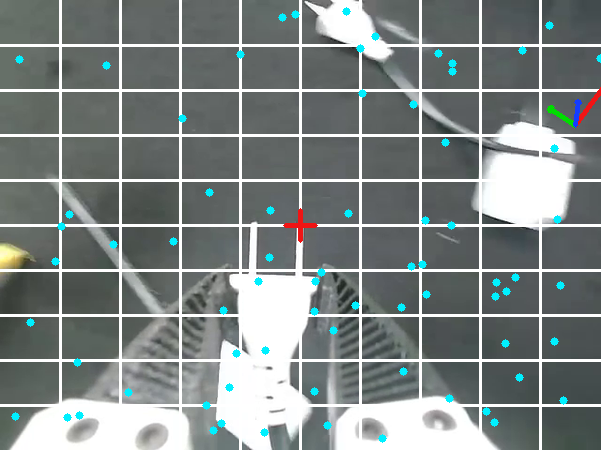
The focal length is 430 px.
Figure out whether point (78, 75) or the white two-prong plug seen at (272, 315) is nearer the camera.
The white two-prong plug seen at (272, 315)
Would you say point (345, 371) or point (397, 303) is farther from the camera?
Point (397, 303)
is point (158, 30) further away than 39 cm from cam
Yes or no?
No
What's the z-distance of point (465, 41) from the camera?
25.8 cm
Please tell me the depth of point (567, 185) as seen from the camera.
23.4 cm
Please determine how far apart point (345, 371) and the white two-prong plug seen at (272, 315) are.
3.4 cm
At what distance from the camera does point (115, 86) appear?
25.1 cm
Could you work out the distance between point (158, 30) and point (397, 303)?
21.3 cm
